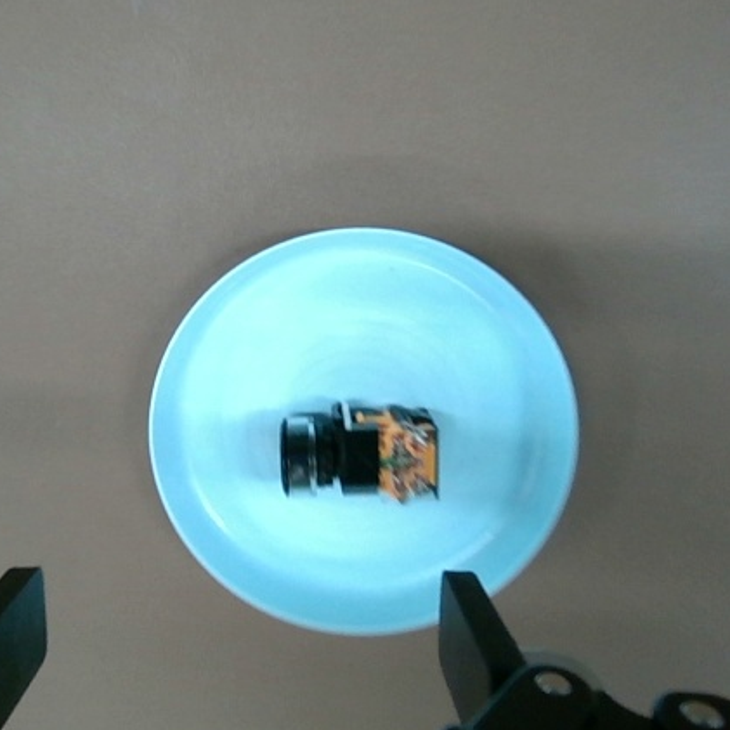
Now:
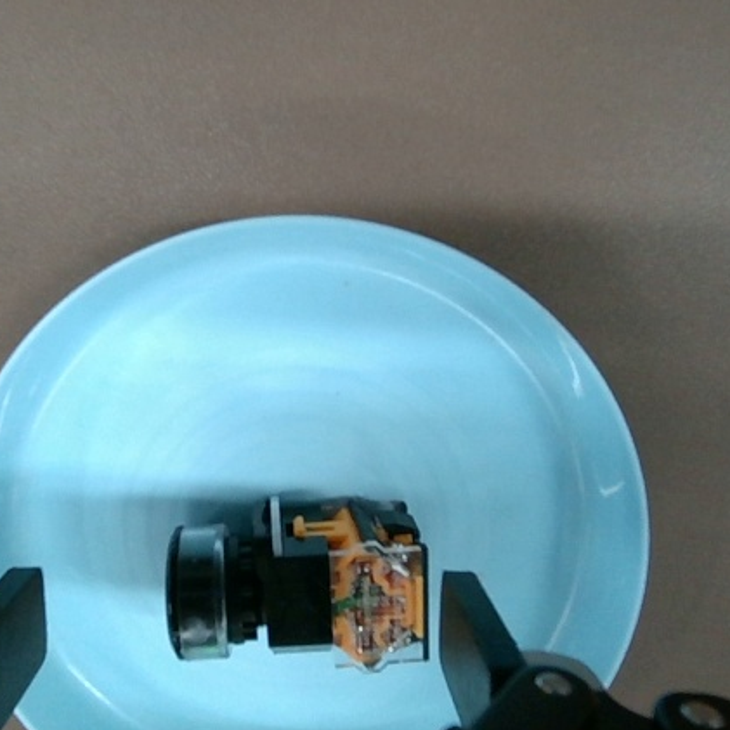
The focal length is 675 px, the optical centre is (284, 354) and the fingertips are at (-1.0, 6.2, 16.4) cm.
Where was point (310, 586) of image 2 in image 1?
[367, 449]
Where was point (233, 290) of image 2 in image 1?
[321, 273]
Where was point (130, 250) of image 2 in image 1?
[260, 248]
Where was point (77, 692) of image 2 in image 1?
[218, 534]
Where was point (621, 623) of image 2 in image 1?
[559, 480]
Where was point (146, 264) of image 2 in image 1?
[271, 257]
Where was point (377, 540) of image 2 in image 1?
[407, 422]
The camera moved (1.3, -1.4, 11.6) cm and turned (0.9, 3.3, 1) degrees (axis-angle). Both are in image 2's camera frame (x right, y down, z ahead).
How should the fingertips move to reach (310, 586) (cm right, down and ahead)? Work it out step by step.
In image 1: (367, 449)
Lens distortion: small
With the camera's turn undone = (367, 449) rotated by (-0.9, -3.3, -1) degrees = (330, 458)
Parallax in y = 458 - 586 = -128 px
Pixels from centre = 458 - 354 = 104 px
Depth = (focal length × move down - pixels from centre × move ahead) / parallax = (675 × (-1.4) - 104 × 11.6) / (-128) = (-945 - 1206.4) / (-128) = -2151.4 / (-128) = 16.8 cm
Right of the camera = (x - centre x) × depth / focal length = (310 - 284) × 16.8 / 675 = 0.6 cm
Down from the camera = (y - centre y) × depth / focal length = (586 - 354) × 16.8 / 675 = 5.8 cm
From the fingertips = (right, down, depth) - fingertips = (0.6, 5.8, 16.8) - (-1.0, 6.2, 16.4) = (1.6, -0.4, 0.4) cm
Between the fingers? maybe
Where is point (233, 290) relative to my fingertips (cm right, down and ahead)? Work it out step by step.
In image 1: (321, 273)
Lens distortion: small
With the camera's turn undone = (321, 273) rotated by (-0.9, -3.3, -1) degrees = (281, 284)
Parallax in x = 281 - 233 = 48 px
Pixels from centre = 281 - 284 = -3 px
Depth = (focal length × move right - pixels from centre × move ahead) / parallax = (675 × 1.3 - (-3) × 11.6) / 48 = (877.5 - (-34.8)) / 48 = 912.3 / 48 = 19.0 cm
Right of the camera = (x - centre x) × depth / focal length = (233 - 284) × 19.0 / 675 = -1.4 cm
Down from the camera = (y - centre y) × depth / focal length = (290 - 354) × 19.0 / 675 = -1.8 cm
From the fingertips = (right, down, depth) - fingertips = (-1.4, -1.8, 19.0) - (-1.0, 6.2, 16.4) = (-0.4, -8.0, 2.6) cm
Between the fingers? no
